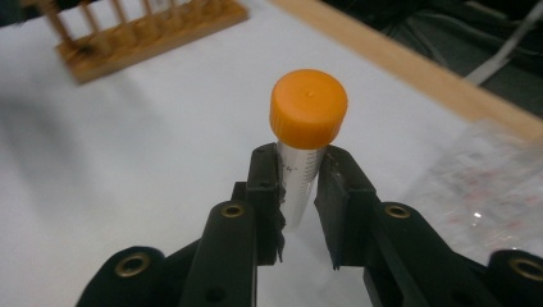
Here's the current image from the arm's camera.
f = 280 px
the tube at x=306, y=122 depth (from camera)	3 in.
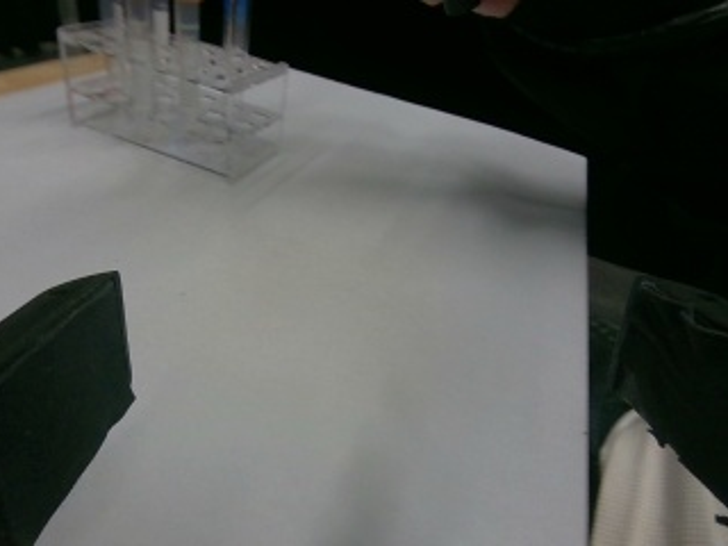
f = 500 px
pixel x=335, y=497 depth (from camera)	8 in.
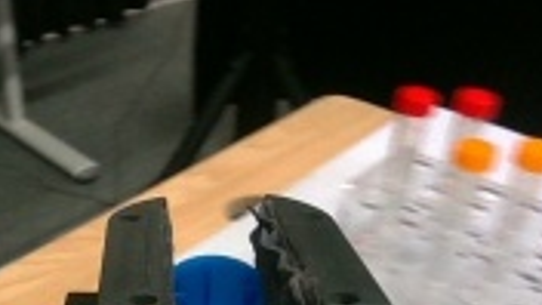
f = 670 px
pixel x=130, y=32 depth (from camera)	102 in.
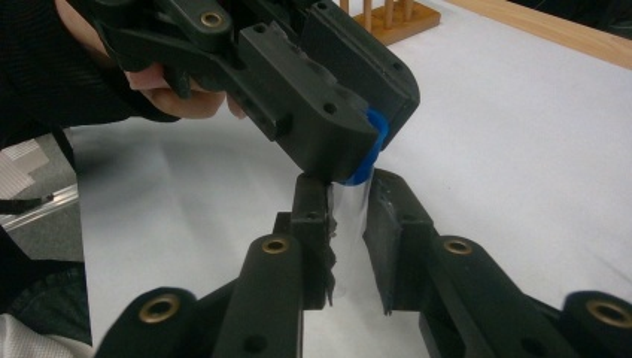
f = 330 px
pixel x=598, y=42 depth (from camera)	15 in.
